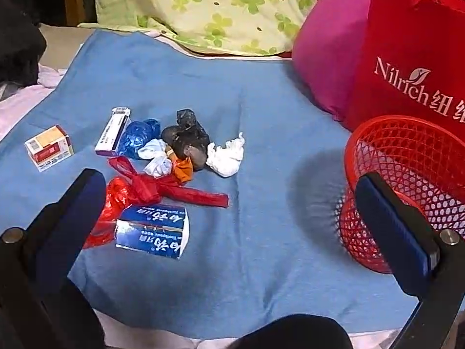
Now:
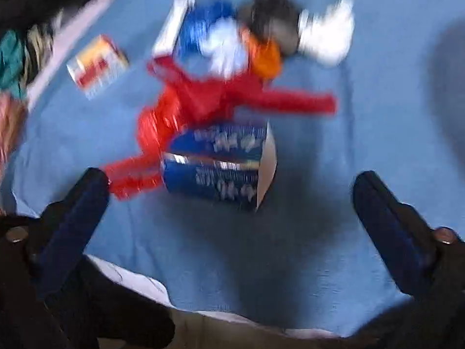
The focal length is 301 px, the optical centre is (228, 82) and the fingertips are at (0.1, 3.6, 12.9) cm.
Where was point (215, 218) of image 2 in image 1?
[148, 264]
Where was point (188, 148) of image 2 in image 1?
[134, 217]
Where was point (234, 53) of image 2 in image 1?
[163, 162]
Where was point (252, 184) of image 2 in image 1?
[177, 241]
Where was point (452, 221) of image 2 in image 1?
[306, 272]
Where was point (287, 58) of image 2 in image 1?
[198, 169]
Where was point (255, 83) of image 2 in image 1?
[175, 183]
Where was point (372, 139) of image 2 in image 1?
[251, 223]
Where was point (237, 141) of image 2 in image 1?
[167, 216]
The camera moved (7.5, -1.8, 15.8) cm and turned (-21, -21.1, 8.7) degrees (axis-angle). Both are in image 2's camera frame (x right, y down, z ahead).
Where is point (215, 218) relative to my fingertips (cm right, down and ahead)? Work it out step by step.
Match in image 1: (148, 264)
Lens distortion: too large to triangulate
Depth ≈ 25.7 cm
Right of the camera ≈ -1.2 cm
Down from the camera ≈ 12.4 cm
Offset = (right, down, depth) - fingertips = (-1.2, 12.4, 25.7) - (0.1, 3.6, 12.9) = (-1.3, 8.8, 12.8) cm
If I closed now, would that point be between the fingertips? no
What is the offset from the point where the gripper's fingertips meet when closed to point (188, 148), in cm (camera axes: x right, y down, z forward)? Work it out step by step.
Match in image 1: (134, 217)
Lens distortion: too large to triangulate
Depth ≈ 27.1 cm
Right of the camera = (x - centre x) · depth / focal length = (188 - 228) · 27.1 / 301 = -3.6 cm
Down from the camera = (y - centre y) · depth / focal length = (148 - 82) · 27.1 / 301 = 5.9 cm
Offset = (right, down, depth) - fingertips = (-3.6, 5.9, 27.1) - (0.1, 3.6, 12.9) = (-3.7, 2.3, 14.2) cm
If I closed now, would that point be between the fingertips? no
